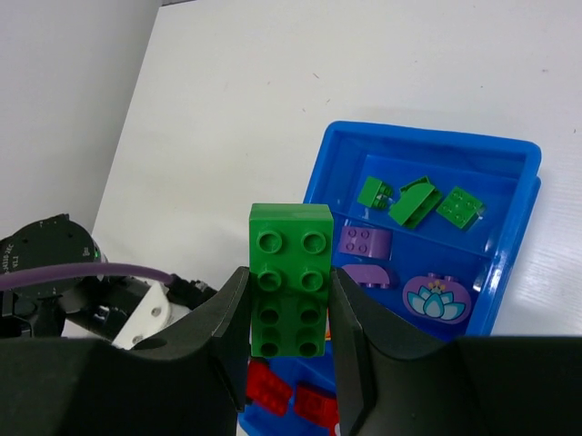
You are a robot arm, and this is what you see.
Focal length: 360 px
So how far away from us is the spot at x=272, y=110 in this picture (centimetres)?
~55.3 cm
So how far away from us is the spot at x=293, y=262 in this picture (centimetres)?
~13.6 cm
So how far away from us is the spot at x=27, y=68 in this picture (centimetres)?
~75.1 cm
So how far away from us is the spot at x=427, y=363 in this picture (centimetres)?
~4.3 cm
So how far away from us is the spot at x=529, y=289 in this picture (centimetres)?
~32.0 cm
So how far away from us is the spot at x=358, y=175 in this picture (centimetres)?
~43.3 cm
